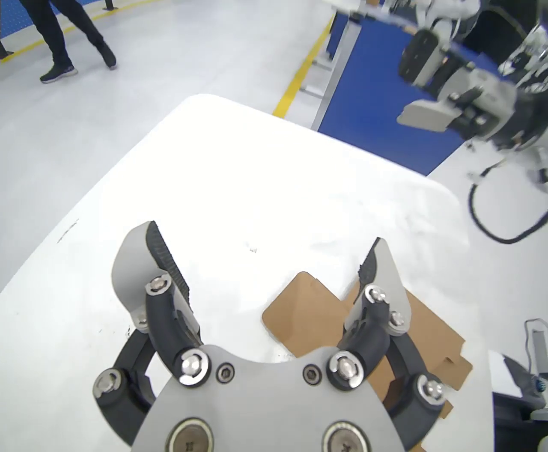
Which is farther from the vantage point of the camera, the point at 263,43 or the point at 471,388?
the point at 263,43

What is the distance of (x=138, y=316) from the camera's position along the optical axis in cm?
7.4

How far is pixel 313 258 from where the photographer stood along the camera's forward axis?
278 millimetres

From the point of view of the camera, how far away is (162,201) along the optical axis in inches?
10.84

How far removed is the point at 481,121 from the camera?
0.179 meters

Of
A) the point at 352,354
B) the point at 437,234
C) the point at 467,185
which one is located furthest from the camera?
the point at 467,185

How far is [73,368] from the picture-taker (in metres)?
0.173

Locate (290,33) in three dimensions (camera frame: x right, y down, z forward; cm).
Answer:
(30.4, -262.1, 256.8)

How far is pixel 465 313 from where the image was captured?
0.279 meters

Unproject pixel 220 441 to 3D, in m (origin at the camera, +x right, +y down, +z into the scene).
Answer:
(-0.011, 0.049, 0.045)

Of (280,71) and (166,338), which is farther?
(280,71)

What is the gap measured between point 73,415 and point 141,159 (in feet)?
1.006

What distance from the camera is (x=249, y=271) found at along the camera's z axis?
25.3cm

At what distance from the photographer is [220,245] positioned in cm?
26.2

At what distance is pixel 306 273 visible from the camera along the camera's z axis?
25.2 cm

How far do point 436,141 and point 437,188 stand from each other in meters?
0.677

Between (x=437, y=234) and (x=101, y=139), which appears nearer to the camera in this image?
(x=437, y=234)

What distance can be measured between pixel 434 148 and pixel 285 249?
3.383ft

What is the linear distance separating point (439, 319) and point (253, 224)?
0.270 metres

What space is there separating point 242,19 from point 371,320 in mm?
3847

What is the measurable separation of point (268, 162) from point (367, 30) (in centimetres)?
70.3

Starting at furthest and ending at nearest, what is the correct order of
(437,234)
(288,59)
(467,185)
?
(288,59) > (467,185) > (437,234)

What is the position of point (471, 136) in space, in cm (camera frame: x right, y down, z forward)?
(20.3, -9.5, 18.7)
